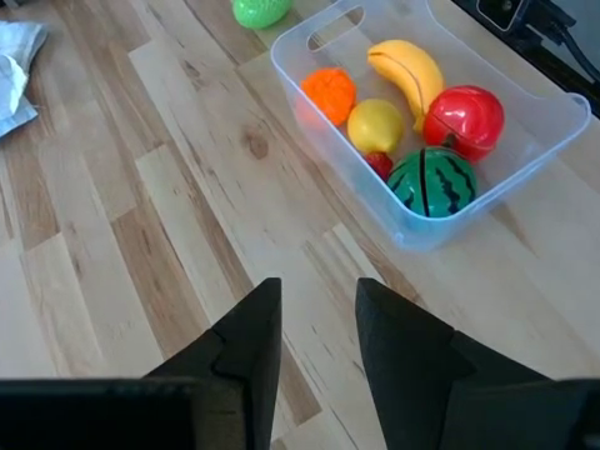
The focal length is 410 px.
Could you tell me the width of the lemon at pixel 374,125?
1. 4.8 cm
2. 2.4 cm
1
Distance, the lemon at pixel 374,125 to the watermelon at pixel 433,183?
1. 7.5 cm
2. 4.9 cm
1
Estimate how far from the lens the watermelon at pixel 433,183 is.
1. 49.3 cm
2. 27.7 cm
2
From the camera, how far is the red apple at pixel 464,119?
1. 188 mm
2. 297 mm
2
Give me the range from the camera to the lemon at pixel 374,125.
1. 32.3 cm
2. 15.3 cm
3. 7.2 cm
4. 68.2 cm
1
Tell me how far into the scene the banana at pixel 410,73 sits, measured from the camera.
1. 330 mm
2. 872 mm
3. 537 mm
1
